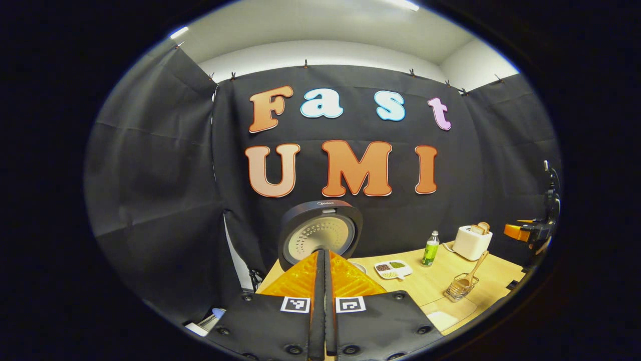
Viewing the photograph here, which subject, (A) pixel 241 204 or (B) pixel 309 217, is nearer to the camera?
(B) pixel 309 217

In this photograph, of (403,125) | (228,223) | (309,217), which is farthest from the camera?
(228,223)

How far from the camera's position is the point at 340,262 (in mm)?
117

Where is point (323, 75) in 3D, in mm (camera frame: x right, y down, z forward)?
(22, -771, 794)

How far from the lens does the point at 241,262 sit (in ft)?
2.875

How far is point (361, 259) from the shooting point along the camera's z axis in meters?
0.734

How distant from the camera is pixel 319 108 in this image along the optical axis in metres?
0.791

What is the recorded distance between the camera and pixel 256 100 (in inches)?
31.73

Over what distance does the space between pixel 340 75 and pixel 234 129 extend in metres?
0.771

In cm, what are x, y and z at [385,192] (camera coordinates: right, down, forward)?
(33.5, 5.4, 77.7)

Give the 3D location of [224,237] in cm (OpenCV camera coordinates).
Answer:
(-59.1, 38.1, 81.0)

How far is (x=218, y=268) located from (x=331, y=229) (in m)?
0.818

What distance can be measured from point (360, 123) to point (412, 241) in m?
0.827

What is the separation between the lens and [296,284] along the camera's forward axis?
0.085 metres

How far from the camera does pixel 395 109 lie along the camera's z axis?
0.759 meters

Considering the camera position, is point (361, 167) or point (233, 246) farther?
point (233, 246)

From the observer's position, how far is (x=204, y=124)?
0.722 metres

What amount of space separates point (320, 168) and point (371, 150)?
0.282 m

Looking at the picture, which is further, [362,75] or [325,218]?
[362,75]

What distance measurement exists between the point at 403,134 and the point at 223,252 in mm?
1317

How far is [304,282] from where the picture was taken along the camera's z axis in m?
0.088

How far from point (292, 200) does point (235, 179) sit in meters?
0.390

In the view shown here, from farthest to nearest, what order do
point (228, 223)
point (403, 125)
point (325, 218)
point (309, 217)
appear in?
1. point (228, 223)
2. point (403, 125)
3. point (325, 218)
4. point (309, 217)
